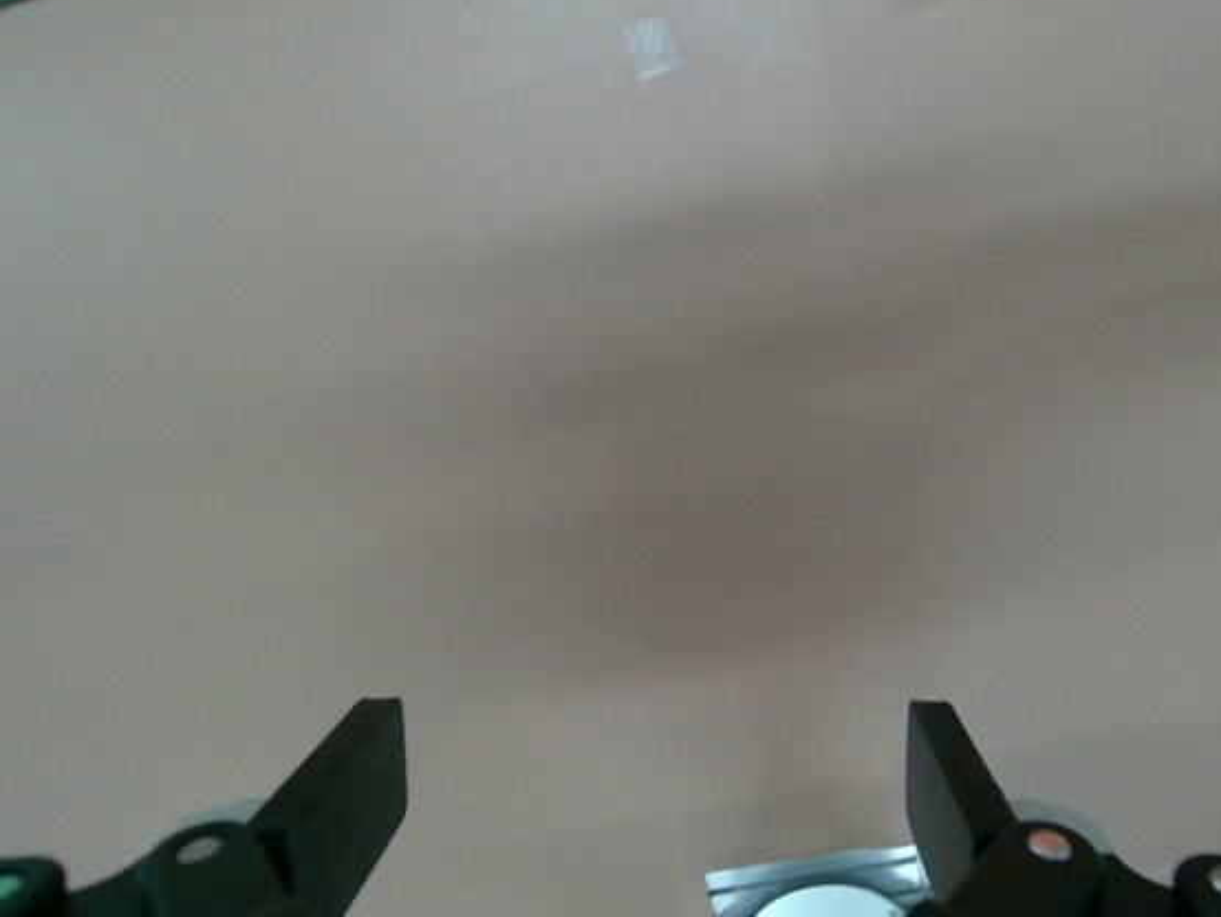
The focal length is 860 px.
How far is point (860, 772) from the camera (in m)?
0.678
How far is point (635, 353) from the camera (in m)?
0.549
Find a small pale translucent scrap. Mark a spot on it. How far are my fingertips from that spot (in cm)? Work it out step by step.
Where the fingertips would meet: at (658, 720), depth ≈ 16.4 cm
Small pale translucent scrap: at (649, 34), depth ≈ 48.2 cm
Forward = object depth - fingertip depth = 48.2 - 16.4 = 31.8 cm
Right of the fingertips ≈ -2.5 cm
Down from the fingertips ≈ -26.8 cm
Distance = √(forward² + right² + down²) = √(31.8² + (-2.5)² + (-26.8)²) = 41.7 cm
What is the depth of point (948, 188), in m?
0.517
